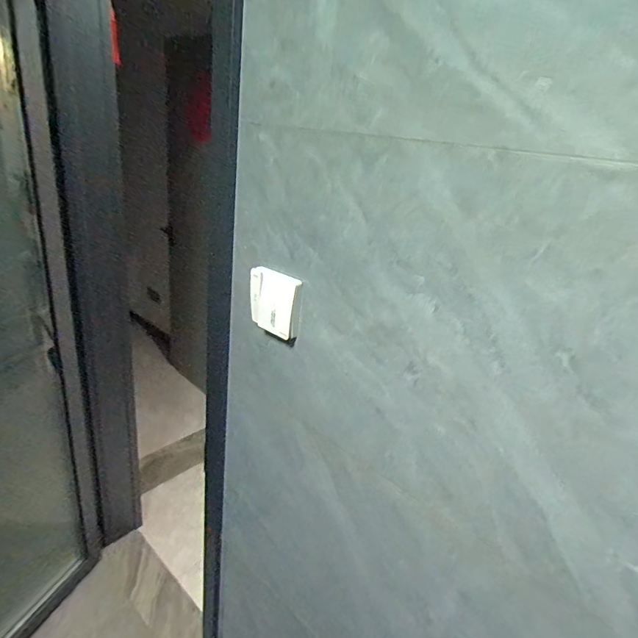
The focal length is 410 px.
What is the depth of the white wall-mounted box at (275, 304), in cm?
59.5
